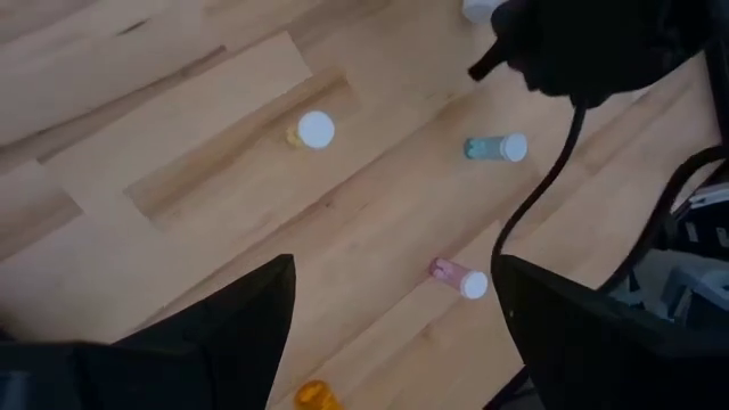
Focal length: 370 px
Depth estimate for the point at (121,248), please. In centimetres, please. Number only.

27.8

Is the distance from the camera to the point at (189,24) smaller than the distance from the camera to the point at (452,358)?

yep

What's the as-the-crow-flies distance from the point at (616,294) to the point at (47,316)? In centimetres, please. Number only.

201.6

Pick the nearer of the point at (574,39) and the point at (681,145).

point at (574,39)

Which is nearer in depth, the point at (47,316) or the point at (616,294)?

point at (47,316)

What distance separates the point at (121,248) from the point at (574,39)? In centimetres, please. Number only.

32.5

